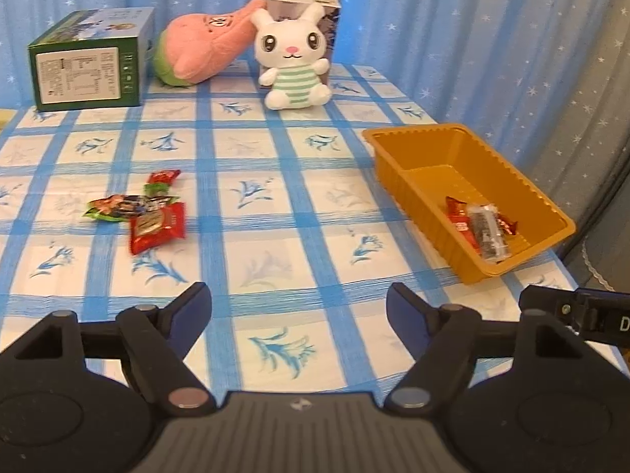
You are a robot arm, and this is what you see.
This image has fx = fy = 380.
more distant: the red snack packet at pixel x=151, y=230 or the orange tray at pixel x=424, y=166:
The orange tray.
depth of the green box at pixel x=91, y=57:
529 millimeters.
object width the red snack packet at pixel x=151, y=230:
36 millimeters.
distance from the green box at pixel x=91, y=57 to the red snack packet at pixel x=151, y=230:
361 millimeters.
